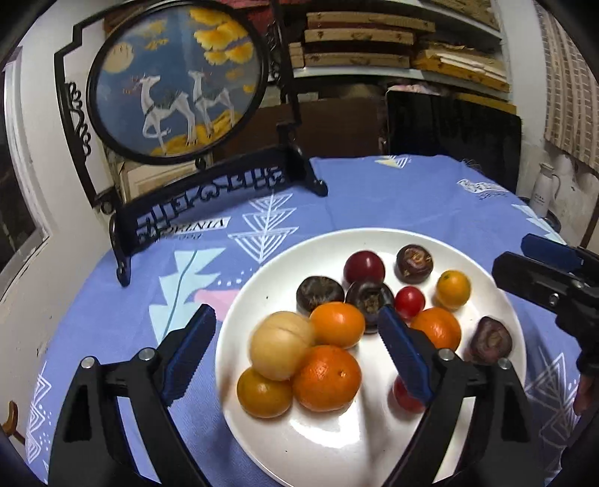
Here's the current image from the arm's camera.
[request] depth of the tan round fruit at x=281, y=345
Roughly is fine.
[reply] 11 cm
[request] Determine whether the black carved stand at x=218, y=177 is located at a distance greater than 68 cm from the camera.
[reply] no
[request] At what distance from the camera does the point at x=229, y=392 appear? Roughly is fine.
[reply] 13 cm
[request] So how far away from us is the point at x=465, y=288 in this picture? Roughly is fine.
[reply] 16 cm
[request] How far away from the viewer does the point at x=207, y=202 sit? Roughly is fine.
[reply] 39 cm
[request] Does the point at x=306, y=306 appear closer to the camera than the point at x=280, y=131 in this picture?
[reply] yes
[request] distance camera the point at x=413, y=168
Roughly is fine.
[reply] 47 cm
